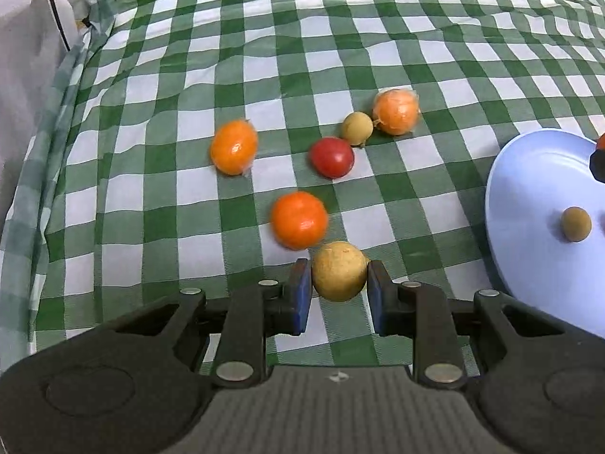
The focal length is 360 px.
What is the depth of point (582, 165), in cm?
28.6
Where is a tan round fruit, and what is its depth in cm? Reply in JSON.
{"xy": [339, 276], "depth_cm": 14.1}
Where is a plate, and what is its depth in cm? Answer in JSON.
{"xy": [532, 269], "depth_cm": 24.0}
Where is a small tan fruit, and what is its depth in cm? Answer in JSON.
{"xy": [357, 127], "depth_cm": 28.7}
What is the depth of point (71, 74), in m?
0.301
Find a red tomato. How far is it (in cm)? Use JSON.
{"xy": [332, 156], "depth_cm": 26.8}
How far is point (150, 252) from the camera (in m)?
0.228
